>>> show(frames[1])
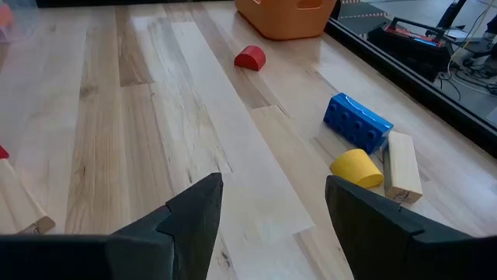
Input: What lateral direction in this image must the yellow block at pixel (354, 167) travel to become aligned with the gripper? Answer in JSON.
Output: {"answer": "left"}
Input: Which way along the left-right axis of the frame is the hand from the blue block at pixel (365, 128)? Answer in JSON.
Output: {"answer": "left"}
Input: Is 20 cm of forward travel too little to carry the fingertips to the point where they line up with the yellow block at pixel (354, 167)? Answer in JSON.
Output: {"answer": false}
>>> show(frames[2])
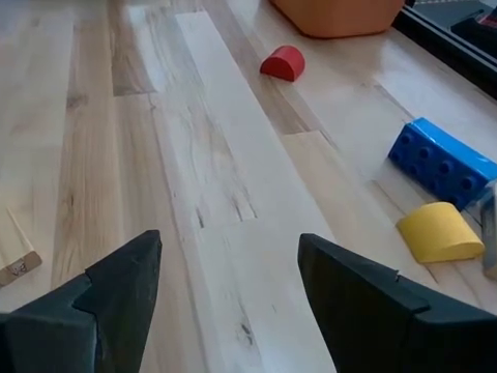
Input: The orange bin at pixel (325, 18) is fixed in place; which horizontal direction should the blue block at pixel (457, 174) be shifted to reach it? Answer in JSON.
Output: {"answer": "left"}
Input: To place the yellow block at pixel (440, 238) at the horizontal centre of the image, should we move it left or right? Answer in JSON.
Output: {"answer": "left"}
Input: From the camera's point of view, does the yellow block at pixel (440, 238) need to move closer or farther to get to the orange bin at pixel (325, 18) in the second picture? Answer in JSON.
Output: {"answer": "farther"}
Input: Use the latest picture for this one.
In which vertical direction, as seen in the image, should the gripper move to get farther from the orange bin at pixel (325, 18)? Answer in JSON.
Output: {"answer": "down"}
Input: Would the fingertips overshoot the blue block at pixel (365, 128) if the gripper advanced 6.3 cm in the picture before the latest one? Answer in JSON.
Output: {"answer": false}
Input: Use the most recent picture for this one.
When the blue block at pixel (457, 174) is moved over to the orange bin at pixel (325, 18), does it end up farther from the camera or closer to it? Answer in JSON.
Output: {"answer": "farther"}
